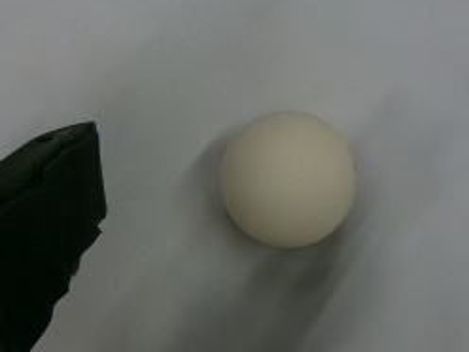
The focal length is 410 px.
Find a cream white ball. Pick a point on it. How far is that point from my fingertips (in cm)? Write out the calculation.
Where the fingertips would meet: pixel (299, 152), depth ≈ 11.4 cm
Cream white ball: pixel (288, 175), depth ≈ 10.6 cm
Ahead = object depth − fingertip depth = 10.6 − 11.4 = -0.8 cm
Right of the fingertips ≈ -0.4 cm
Down from the fingertips ≈ 0.5 cm
Straight-line distance = √(ahead² + right² + down²) = √((-0.8)² + (-0.4)² + 0.5²) = 1.0 cm
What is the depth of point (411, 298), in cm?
13.3
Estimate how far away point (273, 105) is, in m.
0.15
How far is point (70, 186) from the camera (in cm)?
7.6
